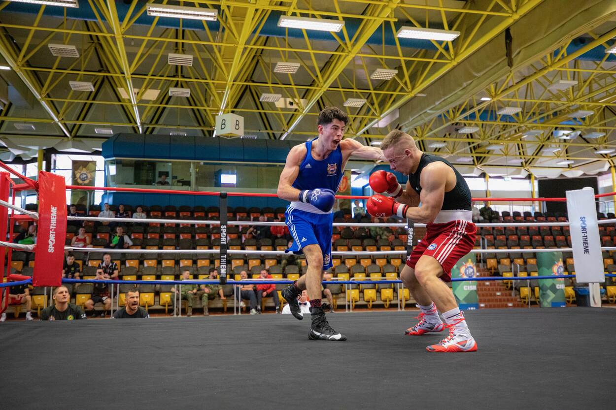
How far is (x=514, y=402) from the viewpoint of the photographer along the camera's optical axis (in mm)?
1180

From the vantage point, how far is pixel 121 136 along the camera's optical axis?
46.4ft

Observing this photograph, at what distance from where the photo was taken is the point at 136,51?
12.9 metres

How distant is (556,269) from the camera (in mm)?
5625

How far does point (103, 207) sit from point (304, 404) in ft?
43.6

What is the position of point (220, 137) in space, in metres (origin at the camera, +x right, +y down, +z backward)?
(-2.78, -2.14, -14.95)

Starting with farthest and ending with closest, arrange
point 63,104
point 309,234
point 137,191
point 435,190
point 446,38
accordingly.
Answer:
point 63,104, point 446,38, point 137,191, point 309,234, point 435,190

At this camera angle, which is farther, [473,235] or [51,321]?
[51,321]

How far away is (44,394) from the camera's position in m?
1.28

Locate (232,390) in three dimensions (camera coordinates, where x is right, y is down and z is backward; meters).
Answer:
(-0.21, 0.52, -1.32)

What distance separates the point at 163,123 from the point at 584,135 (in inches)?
568

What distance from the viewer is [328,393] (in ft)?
4.19

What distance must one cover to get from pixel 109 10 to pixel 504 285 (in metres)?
9.48

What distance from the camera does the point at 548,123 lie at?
15.0 metres

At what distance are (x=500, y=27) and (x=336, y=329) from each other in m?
7.22

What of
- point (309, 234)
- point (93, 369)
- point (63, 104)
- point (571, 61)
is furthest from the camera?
point (63, 104)

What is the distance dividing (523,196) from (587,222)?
18938mm

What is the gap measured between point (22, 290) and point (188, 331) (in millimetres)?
4763

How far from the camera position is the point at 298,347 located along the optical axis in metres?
2.06

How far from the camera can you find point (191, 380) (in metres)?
1.45

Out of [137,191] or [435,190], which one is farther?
[137,191]

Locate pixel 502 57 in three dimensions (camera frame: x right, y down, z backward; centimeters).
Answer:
(356, -270, -863)
